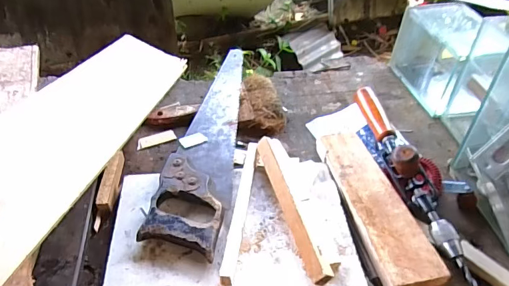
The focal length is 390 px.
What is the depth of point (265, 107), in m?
0.637
